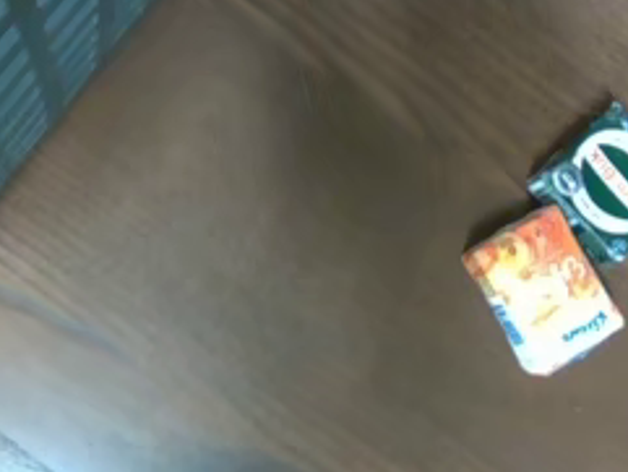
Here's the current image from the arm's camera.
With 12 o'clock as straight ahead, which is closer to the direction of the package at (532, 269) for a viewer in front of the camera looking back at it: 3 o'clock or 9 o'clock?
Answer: 9 o'clock
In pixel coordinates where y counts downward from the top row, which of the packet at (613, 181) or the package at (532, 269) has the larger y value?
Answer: the package
